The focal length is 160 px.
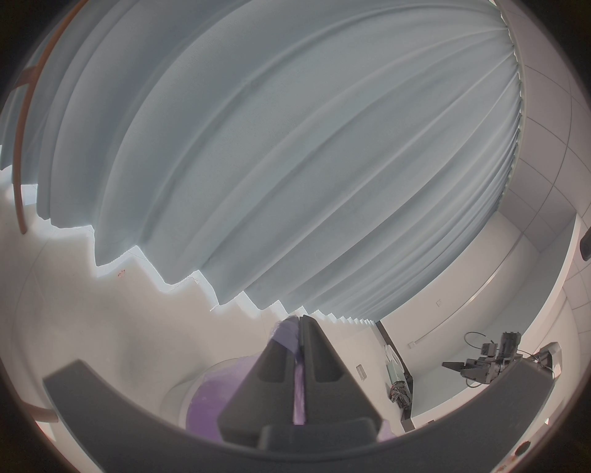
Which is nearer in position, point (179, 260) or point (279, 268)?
point (179, 260)

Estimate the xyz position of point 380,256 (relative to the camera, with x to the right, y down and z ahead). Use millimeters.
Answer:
(415, 91, 716)

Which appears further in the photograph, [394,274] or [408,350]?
[408,350]

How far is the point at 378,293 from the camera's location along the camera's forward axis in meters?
1.046

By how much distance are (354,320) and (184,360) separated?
1.590 meters

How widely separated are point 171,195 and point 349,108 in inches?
18.27

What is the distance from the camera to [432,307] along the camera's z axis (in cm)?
169.0

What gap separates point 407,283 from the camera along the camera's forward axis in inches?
47.19

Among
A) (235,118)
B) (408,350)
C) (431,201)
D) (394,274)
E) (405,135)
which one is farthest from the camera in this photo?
(408,350)

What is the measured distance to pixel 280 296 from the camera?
1.903ft

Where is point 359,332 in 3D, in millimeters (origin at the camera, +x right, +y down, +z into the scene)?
(643, 946, 1379)

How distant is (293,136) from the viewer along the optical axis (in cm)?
25.6

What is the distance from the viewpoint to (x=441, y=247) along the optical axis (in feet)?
3.160

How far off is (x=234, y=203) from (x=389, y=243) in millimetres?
592

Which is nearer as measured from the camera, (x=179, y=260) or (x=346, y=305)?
(x=179, y=260)

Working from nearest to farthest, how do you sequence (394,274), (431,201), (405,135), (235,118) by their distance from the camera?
(235,118), (405,135), (431,201), (394,274)

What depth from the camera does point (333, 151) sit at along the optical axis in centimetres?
36.1

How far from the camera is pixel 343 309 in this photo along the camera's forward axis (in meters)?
1.070

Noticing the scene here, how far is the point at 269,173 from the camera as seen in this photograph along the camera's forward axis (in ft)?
0.993

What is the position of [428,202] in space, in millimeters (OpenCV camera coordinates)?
(549, -144, 529)

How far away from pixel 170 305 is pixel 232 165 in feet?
1.391

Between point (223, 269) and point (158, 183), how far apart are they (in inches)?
12.38

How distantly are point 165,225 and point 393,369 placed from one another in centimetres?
213.5
